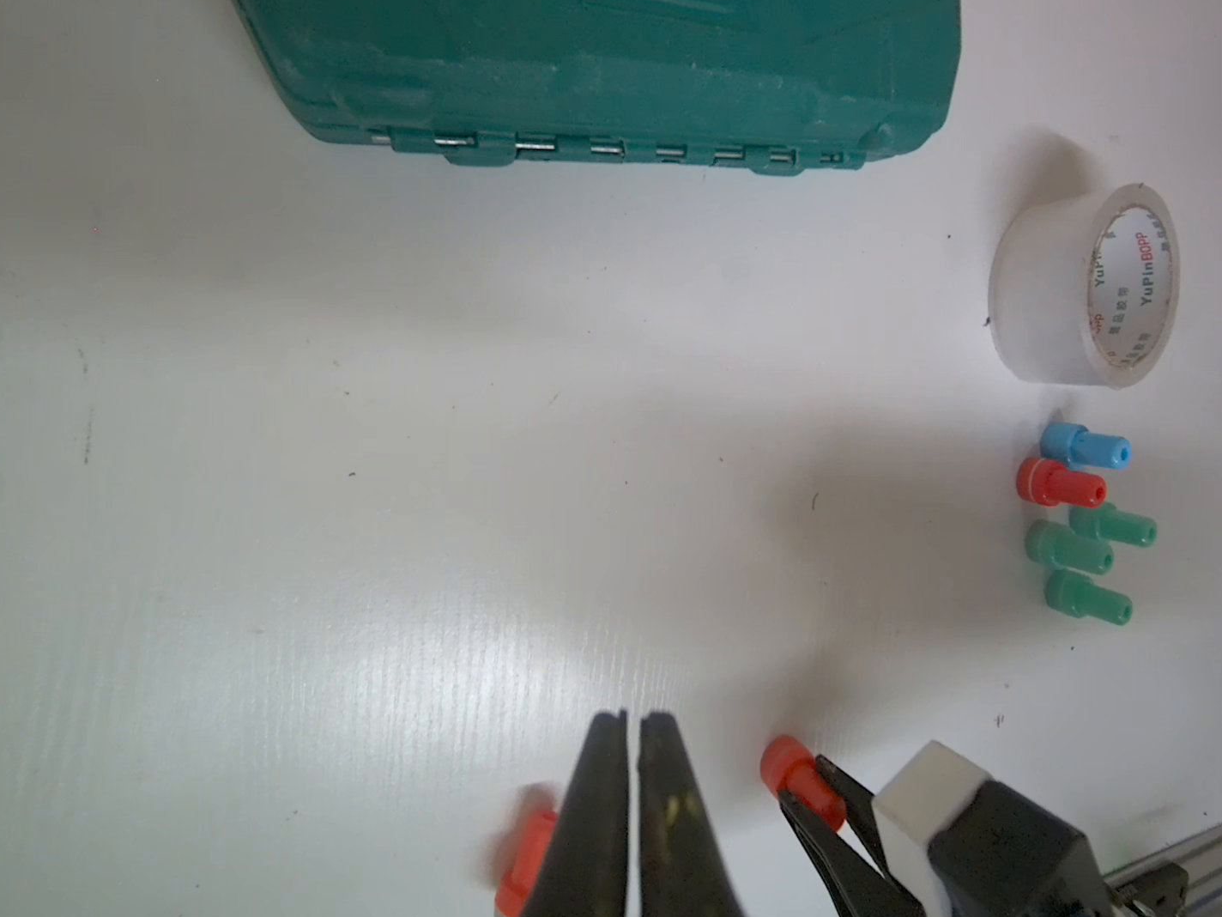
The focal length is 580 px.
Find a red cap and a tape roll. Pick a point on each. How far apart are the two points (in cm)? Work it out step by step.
Red cap: pixel (789, 764), depth: about 26.9 cm
Tape roll: pixel (1086, 266), depth: about 28.3 cm
Gap across the image: about 26.8 cm
Depth gap = 28.3 - 26.9 = 1.4 cm
Straight-line distance = sqrt(gap across the image^2 + depth gap^2) = sqrt(26.8^2 + 1.4^2) = 26.8 cm
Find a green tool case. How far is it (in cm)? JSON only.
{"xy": [480, 34], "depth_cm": 15.0}
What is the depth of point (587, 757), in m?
0.082
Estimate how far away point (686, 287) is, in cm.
24.2
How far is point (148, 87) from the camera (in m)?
0.164
